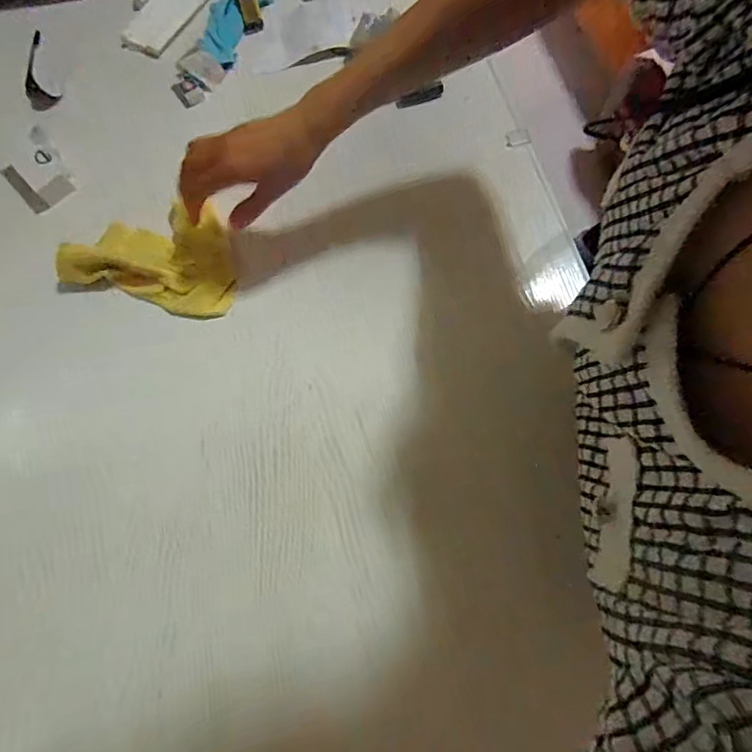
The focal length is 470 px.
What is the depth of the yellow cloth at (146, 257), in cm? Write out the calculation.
Endpoints: (56, 250), (237, 275)
Physical span ~ 18.8 cm
Span in the image = sqrt((237 - 56)**2 + (275 - 250)**2) = 183 px
Distance = focal length * physical span / span in the image = 470 * 18.8 / 183 = 48.3 cm
